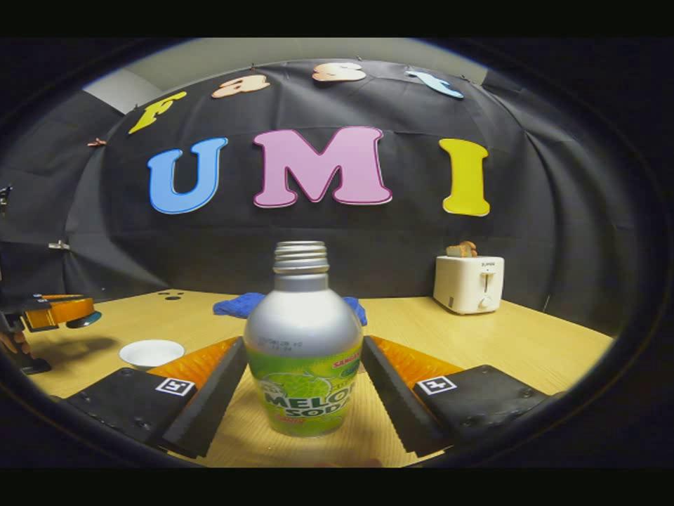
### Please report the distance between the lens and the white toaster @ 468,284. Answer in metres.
0.393 meters

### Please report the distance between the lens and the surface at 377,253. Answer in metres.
0.562 meters

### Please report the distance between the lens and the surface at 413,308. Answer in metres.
0.493 meters

